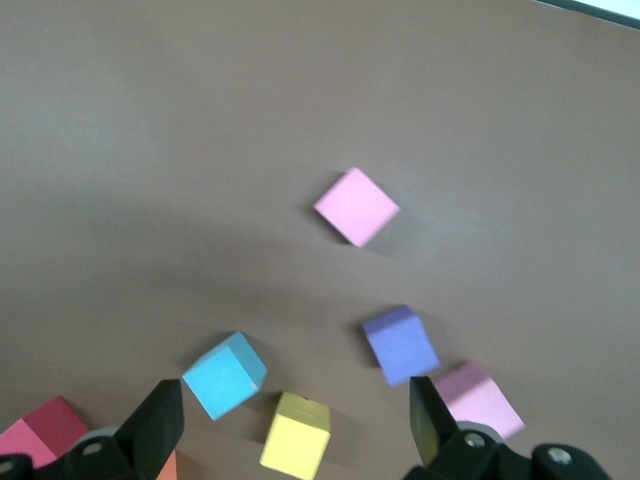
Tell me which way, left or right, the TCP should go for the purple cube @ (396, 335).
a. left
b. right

b.

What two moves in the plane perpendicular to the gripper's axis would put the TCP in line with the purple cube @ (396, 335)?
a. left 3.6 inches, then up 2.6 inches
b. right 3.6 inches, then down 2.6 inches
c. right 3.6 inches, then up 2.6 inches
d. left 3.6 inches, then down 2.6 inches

b.

